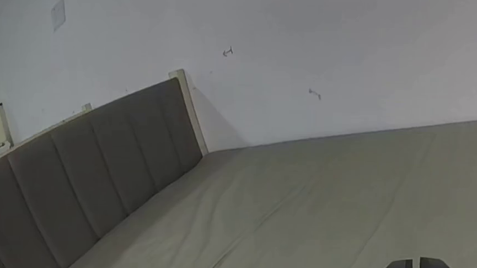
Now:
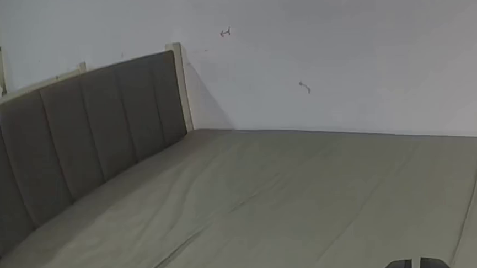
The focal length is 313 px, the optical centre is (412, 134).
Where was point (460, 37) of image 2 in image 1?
[461, 23]
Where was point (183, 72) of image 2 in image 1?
[191, 97]
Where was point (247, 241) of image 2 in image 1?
[283, 250]
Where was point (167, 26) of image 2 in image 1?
[167, 55]
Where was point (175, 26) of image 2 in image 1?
[175, 54]
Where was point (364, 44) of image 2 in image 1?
[367, 43]
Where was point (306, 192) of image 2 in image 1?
[334, 194]
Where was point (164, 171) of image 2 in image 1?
[186, 196]
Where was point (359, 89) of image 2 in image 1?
[369, 88]
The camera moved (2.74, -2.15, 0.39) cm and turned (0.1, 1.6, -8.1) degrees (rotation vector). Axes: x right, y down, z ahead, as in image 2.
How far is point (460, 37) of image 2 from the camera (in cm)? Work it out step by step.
Match in image 1: (461, 23)
Lens distortion: too large to triangulate
Depth ≈ 99.3 cm
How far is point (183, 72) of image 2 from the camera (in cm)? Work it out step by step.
Match in image 1: (191, 97)
Lens distortion: too large to triangulate
Depth ≈ 108.9 cm
